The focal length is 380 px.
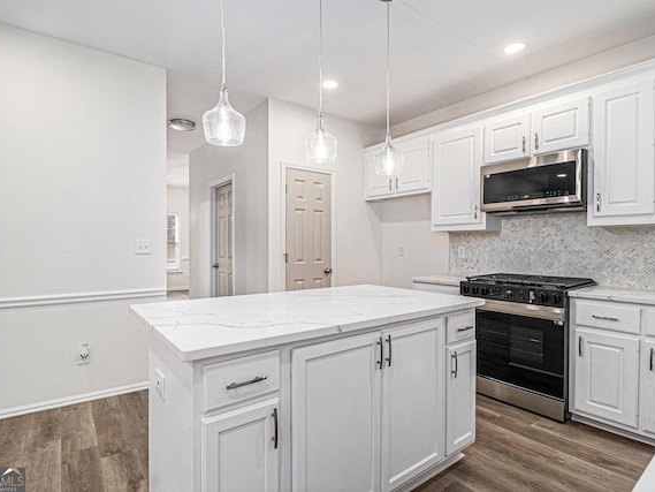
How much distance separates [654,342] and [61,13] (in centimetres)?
426

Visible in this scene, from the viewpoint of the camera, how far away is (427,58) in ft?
10.1

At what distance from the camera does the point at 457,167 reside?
3606 millimetres

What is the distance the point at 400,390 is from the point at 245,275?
118 inches

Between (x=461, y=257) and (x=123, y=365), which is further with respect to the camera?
(x=461, y=257)

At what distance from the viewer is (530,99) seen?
305cm

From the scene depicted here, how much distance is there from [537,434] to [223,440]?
2.18m

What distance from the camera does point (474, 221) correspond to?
350 centimetres

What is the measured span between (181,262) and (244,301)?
7932mm

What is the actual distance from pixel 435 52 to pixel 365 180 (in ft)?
6.02

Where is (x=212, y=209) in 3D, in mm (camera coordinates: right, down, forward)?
(-1730, -552, 5618)

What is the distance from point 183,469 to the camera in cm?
127

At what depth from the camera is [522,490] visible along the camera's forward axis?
1.92 metres

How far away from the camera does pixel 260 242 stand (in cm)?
406

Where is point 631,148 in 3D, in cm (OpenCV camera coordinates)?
(203, -65, 256)

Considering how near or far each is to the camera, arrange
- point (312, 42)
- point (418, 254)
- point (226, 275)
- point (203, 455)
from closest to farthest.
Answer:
point (203, 455)
point (312, 42)
point (418, 254)
point (226, 275)

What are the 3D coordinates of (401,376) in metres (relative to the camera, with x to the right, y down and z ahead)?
(0.34, 0.61, 1.77)

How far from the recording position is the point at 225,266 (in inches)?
215

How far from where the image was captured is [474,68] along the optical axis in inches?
129

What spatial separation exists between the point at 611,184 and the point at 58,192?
13.1 ft

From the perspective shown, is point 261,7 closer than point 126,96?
Yes

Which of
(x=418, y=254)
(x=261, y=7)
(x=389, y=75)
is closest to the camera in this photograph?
(x=261, y=7)

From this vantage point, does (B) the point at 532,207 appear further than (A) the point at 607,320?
Yes
